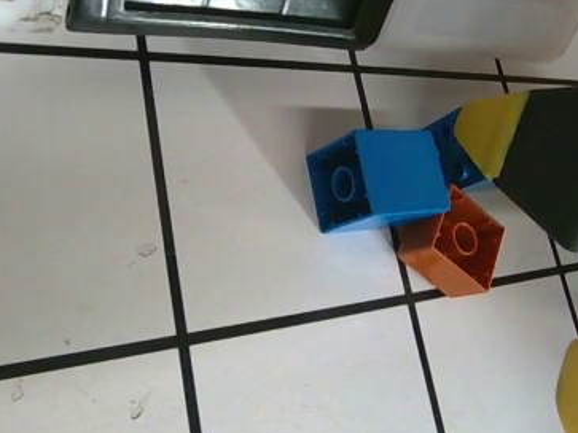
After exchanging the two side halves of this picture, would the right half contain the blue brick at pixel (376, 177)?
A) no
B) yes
A) no
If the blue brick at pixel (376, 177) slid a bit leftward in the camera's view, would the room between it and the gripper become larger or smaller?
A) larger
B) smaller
B) smaller
